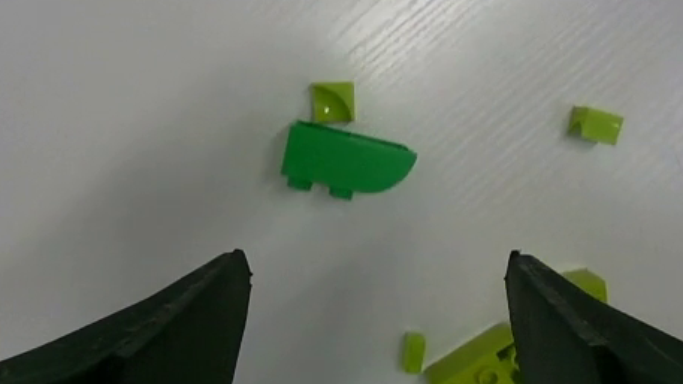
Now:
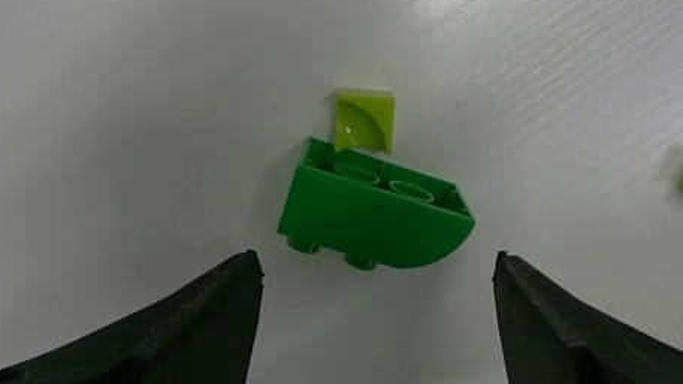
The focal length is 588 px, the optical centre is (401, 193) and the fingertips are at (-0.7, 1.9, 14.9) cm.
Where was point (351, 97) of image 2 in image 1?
[323, 84]
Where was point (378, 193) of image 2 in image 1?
[351, 141]
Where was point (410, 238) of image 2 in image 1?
[375, 170]
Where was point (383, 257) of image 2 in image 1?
[358, 186]
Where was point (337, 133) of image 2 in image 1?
[315, 111]
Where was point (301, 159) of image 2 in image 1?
[292, 125]
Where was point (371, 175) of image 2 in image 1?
[342, 134]
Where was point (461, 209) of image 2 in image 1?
[408, 150]
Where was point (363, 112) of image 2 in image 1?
[332, 93]
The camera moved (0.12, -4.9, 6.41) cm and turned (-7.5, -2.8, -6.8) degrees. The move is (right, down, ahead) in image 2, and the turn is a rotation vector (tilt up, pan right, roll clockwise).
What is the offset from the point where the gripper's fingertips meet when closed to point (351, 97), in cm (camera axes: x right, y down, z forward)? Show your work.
In image 1: (323, 84)
Lens distortion: small
Without the rotation = (323, 84) rotated by (7.5, 2.8, 6.8) degrees = (368, -4)
Shift in y = -4 - 97 = -101 px
Pixels from centre = -4 - 193 = -197 px
Depth = (focal length · move down - pixels from centre · move ahead) / shift = (588 · (-4.9) - (-197) · 6.41) / (-101) = (-2881.2 - (-1262.77)) / (-101) = -1618.43 / (-101) = 16.0 cm
Right of the camera = (x - centre x) · depth / focal length = (351 - 401) · 16.0 / 588 = -1.4 cm
Down from the camera = (y - centre y) · depth / focal length = (97 - 193) · 16.0 / 588 = -2.6 cm
From the fingertips = (right, down, depth) - fingertips = (-1.4, -2.6, 16.0) - (-0.7, 1.9, 14.9) = (-0.7, -4.5, 1.1) cm
Between the fingers? no
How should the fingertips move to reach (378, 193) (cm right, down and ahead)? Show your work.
In image 1: (351, 141)
Lens distortion: small
Without the rotation = (351, 141) rotated by (7.5, 2.8, 6.8) degrees = (390, 58)
Shift in y = 58 - 193 = -135 px
Pixels from centre = 58 - 193 = -135 px
Depth = (focal length · move down - pixels from centre · move ahead) / shift = (588 · (-4.9) - (-135) · 6.41) / (-135) = (-2881.2 - (-865.35)) / (-135) = -2015.85 / (-135) = 14.9 cm
Right of the camera = (x - centre x) · depth / focal length = (378 - 401) · 14.9 / 588 = -0.6 cm
Down from the camera = (y - centre y) · depth / focal length = (193 - 193) · 14.9 / 588 = 0.0 cm
From the fingertips = (right, down, depth) - fingertips = (-0.6, 0.0, 14.9) - (-0.7, 1.9, 14.9) = (0.1, -1.9, 0.0) cm
Between the fingers? maybe
